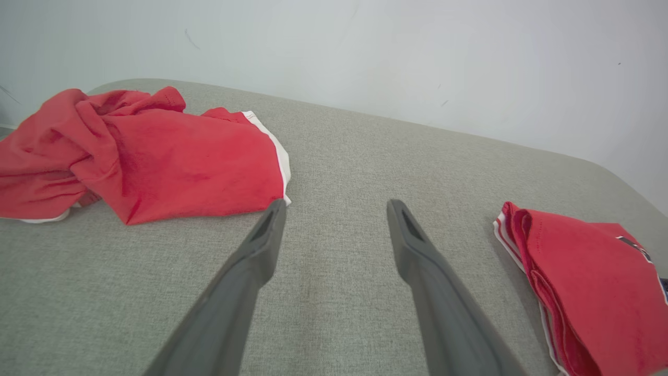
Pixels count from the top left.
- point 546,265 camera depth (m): 0.215
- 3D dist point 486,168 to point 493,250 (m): 0.161
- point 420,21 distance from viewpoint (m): 0.490
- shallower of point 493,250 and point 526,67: point 493,250
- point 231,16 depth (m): 0.475
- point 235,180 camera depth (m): 0.206
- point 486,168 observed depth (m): 0.363
